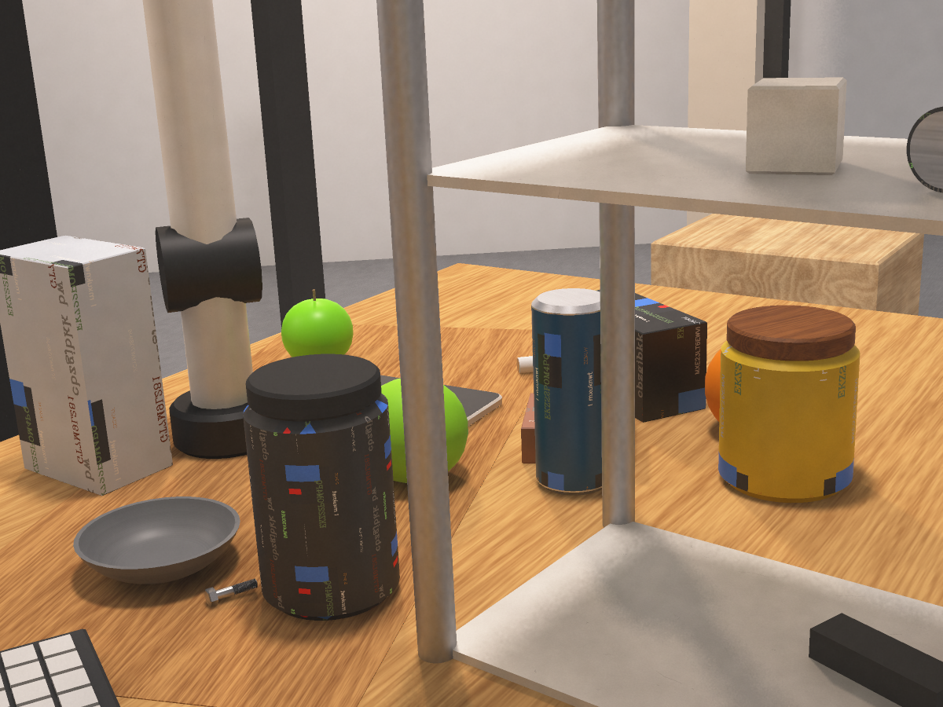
<question>What's the length of the vector from the point at (853,611) to the cube at (795,126)? (in inches) No need to be exact.</question>
<answer>approx 11 inches</answer>
<question>From where the camera sits, does the cube at (795,126) lie nearer than the jar at (321,485)? Answer yes or no.</question>
<answer>yes</answer>
<question>Give me the range from the camera to the bolt at (228,591). (in inches) No need to be exact.</question>
<answer>About 28 inches from the camera.</answer>
<question>Nearer to camera: the point at (223,338), or the point at (557,627)?</question>
<answer>Looks like the point at (557,627).</answer>
<question>What's the distance between the point at (89,155) and the point at (223,338)? (in inches) No need to be exact.</question>
<answer>That's roughly 140 inches.</answer>
<question>What margin of depth does the point at (89,155) have over the point at (865,303)? (in inches) No need to be exact.</question>
<answer>89 inches more distance.</answer>
